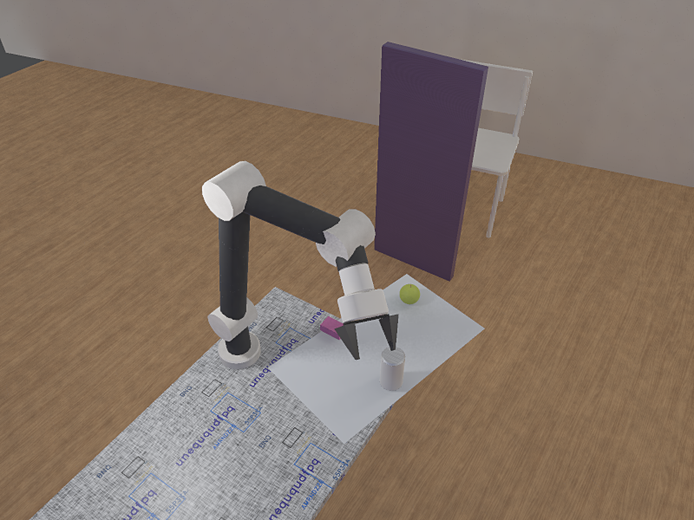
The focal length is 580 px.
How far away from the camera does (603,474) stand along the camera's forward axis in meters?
2.31

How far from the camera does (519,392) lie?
2.60 m

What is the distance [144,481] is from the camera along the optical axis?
4.740 feet

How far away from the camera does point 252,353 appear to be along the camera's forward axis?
5.571ft

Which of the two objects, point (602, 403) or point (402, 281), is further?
point (602, 403)

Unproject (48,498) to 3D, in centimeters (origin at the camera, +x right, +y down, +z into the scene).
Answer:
(-115.4, 92.3, 224.7)

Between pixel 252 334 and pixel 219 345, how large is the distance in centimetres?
9.8

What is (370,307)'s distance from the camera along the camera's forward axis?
1270mm

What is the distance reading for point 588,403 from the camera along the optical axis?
2.56 m

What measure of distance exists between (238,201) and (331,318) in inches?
26.81

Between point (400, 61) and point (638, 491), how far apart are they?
199.5 centimetres

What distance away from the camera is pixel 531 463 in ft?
7.71

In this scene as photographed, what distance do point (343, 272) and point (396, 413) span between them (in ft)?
4.62

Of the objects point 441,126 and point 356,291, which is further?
point 441,126

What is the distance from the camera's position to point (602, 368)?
106.23 inches

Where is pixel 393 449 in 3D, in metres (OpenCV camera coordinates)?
(0.191, 0.781, 2.398)

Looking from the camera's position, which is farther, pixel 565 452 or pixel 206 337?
pixel 206 337
